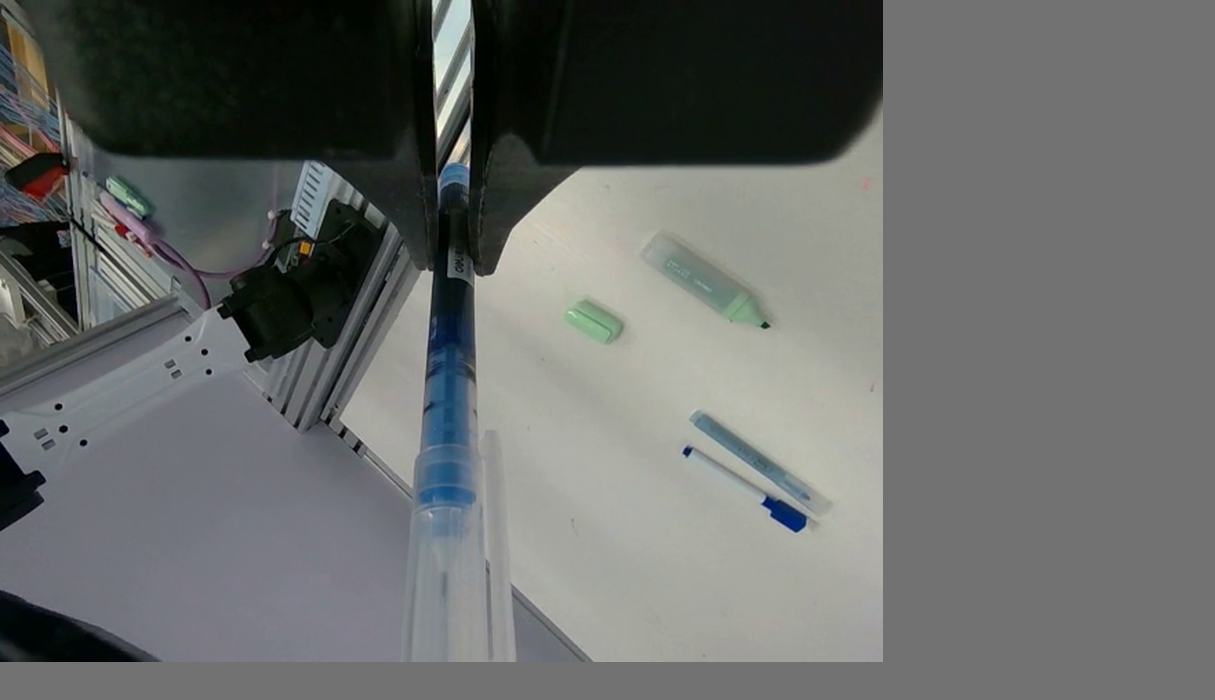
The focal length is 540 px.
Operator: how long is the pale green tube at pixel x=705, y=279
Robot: 10.3 cm
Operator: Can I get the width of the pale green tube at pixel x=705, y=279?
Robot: 2.4 cm
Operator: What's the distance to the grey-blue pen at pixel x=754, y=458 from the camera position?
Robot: 42.9 cm
